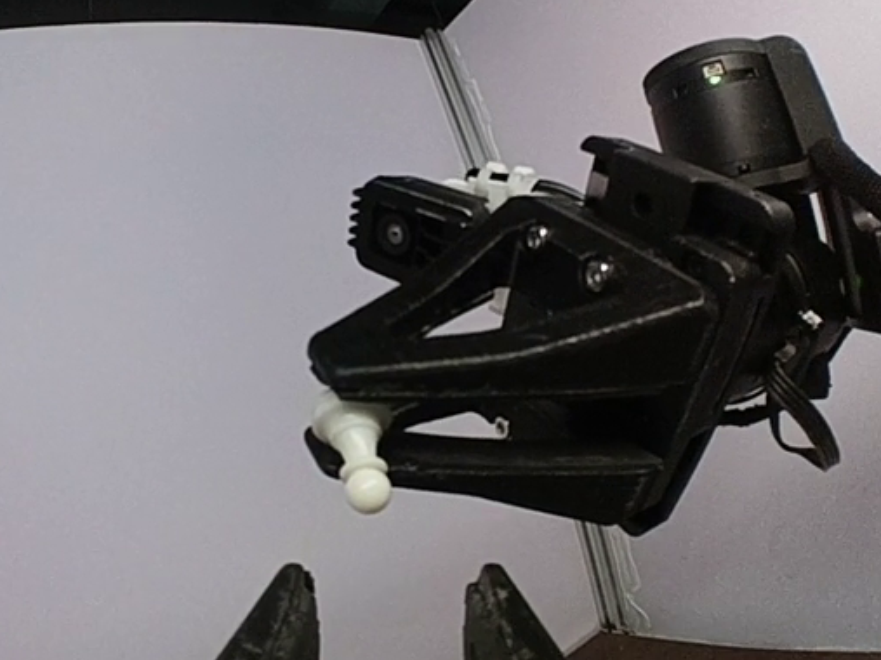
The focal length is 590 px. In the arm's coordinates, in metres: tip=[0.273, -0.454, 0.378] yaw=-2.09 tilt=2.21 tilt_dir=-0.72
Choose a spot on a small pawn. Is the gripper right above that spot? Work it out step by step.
Small pawn: pixel (353, 426)
Spot straight below the gripper: (392, 591)
Error right in the image: about 0.000 m
Error up in the image: about 0.015 m
Image right, in the arm's axes = (cos(yaw), sin(yaw)) = (cos(-2.09), sin(-2.09)) = (-0.496, -0.868)
Image up, in the arm's axes = (-sin(yaw), cos(yaw)) = (0.868, -0.496)
Move = error right * image right + error up * image up = 0.000 * (-0.496, -0.868) + 0.015 * (0.868, -0.496) = (0.013, -0.007) m
New position = tip + move = (0.273, -0.454) + (0.013, -0.007) = (0.286, -0.461) m
Distance to move = sqrt(0.013^2 + (-0.007)^2) = 0.015 m
Lined up (within 0.02 m)? 0.015 < 0.02, so yes
